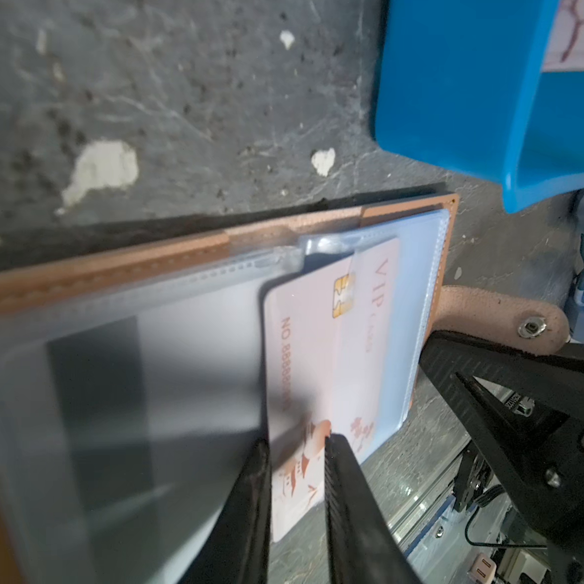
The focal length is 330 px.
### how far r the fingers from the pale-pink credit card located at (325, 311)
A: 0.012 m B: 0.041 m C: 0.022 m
B: 0.041 m

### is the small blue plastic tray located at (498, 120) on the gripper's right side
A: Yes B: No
A: Yes

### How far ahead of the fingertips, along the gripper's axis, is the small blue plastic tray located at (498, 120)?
0.006 m

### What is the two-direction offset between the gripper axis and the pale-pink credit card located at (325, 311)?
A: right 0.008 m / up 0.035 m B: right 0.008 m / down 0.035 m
A: right 0.008 m / up 0.035 m

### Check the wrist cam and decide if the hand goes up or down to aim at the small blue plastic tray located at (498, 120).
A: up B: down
A: up

